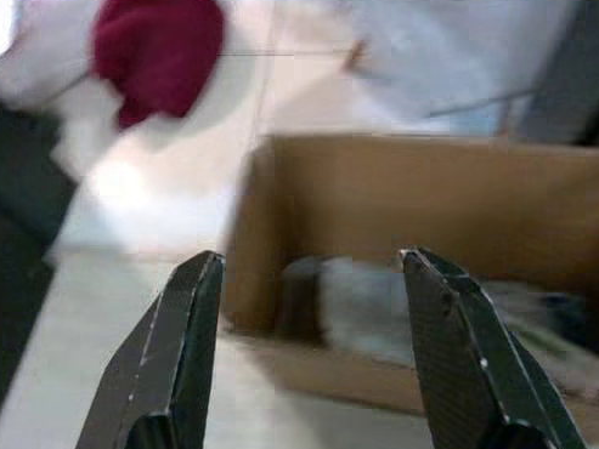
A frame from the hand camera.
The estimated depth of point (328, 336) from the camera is 56 cm.
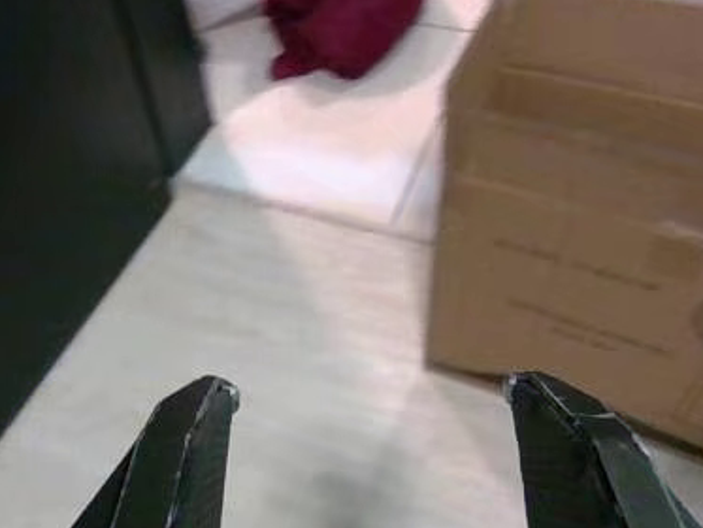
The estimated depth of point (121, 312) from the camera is 100 cm.
